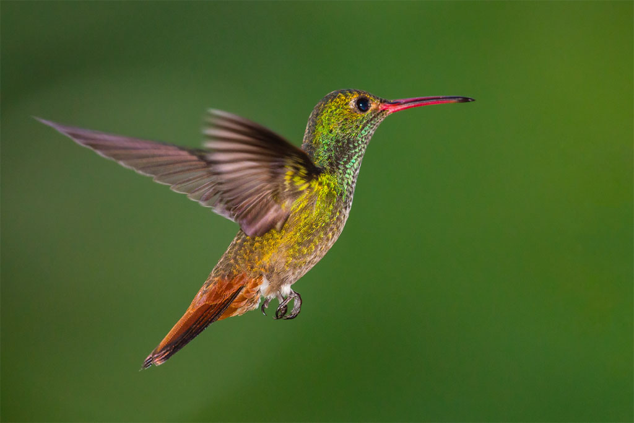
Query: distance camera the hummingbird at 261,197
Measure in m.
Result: 0.198 metres.
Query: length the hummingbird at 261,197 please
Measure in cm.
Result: 9.0 centimetres.
